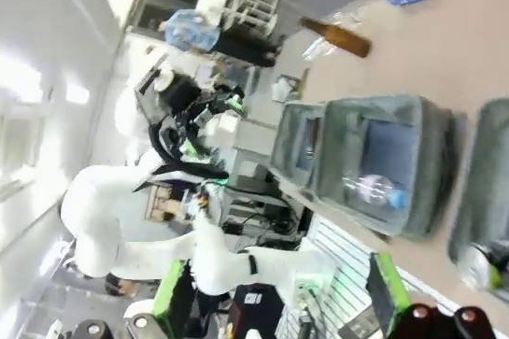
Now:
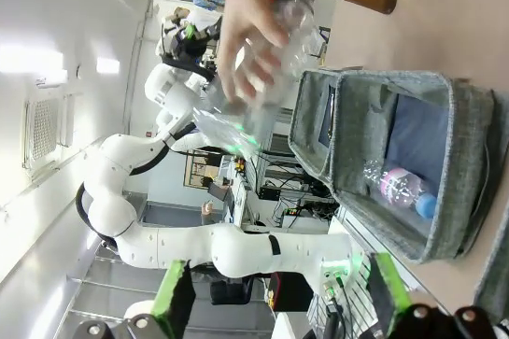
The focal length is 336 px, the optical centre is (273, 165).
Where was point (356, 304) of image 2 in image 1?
[327, 314]
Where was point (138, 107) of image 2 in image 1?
[102, 138]
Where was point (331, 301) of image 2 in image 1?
[304, 311]
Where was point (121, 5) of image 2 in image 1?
[97, 35]
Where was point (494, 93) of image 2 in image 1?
[450, 111]
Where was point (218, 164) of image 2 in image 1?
[180, 199]
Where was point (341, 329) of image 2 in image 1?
[313, 338]
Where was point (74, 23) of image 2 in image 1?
[53, 46]
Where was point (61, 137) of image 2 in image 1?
[28, 157]
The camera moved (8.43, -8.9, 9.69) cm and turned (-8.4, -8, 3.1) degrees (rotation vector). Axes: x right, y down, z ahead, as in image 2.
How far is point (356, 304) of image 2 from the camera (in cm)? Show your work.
In image 1: (327, 314)
Lens distortion: too large to triangulate
Estimated depth ≈ 83.3 cm
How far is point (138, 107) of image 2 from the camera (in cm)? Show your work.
In image 1: (102, 138)
Lens distortion: too large to triangulate
Estimated depth ≈ 539.7 cm
